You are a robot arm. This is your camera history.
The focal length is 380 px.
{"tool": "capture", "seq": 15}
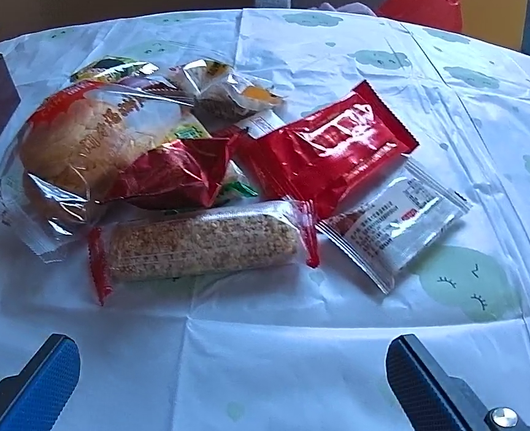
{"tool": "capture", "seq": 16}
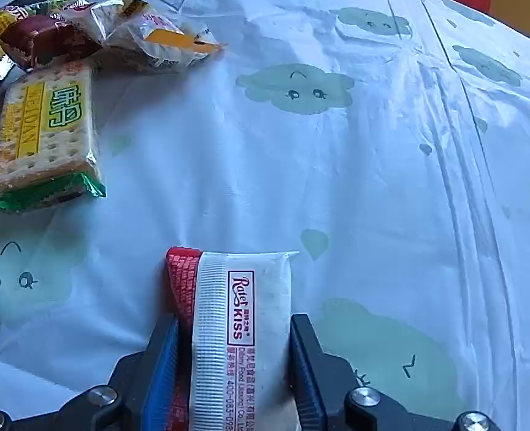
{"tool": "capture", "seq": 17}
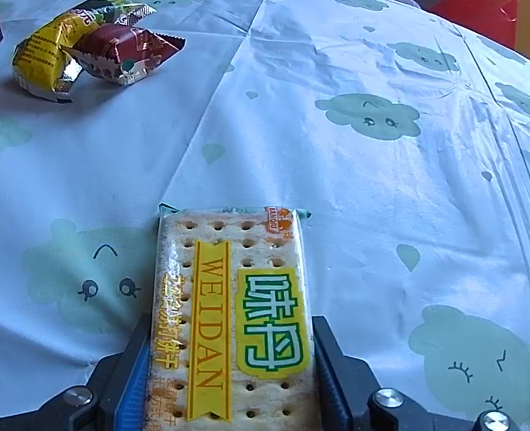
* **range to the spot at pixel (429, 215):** 16.8cm
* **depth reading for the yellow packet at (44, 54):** 18.6cm
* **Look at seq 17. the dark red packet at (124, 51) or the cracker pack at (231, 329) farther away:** the dark red packet
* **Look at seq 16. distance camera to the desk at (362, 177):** 17.0cm
